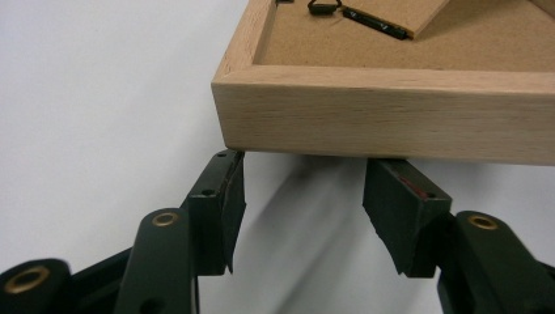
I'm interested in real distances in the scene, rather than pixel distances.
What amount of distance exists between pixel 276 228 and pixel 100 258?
0.074 metres

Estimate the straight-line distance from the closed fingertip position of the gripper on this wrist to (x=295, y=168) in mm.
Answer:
17

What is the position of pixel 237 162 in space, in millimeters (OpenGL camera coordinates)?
(-12, -2, -87)

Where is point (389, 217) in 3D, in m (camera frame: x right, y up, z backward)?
(0.031, -0.017, -0.079)

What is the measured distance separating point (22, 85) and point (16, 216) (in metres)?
0.081

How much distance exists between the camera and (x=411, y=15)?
12.1cm

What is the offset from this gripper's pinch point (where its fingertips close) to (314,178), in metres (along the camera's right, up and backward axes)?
(0.007, -0.002, -0.014)

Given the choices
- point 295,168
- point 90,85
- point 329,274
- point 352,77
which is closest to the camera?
point 352,77

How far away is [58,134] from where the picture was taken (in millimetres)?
145

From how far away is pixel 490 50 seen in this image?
0.356 ft

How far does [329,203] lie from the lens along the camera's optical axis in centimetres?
12.2

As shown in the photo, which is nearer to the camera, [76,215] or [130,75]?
[76,215]

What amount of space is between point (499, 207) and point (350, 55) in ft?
0.291

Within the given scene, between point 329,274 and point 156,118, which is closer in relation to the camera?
point 329,274

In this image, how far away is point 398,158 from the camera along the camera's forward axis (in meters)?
0.084

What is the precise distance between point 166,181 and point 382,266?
0.326 ft

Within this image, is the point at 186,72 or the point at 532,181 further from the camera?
the point at 186,72

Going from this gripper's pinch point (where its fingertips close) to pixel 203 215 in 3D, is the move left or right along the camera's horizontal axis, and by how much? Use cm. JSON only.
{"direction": "left", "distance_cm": 2.7}

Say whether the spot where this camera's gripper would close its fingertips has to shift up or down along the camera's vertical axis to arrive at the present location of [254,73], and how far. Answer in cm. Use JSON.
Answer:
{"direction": "up", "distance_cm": 3.0}

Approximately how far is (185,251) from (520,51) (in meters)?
0.133

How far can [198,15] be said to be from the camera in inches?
7.04

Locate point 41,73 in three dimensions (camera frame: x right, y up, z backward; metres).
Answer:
(-0.138, 0.049, -0.164)

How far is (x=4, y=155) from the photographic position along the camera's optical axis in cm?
14.1

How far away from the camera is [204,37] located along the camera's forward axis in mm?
170

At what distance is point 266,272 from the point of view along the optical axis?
0.365 ft

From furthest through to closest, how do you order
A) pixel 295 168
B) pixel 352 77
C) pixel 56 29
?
1. pixel 56 29
2. pixel 295 168
3. pixel 352 77
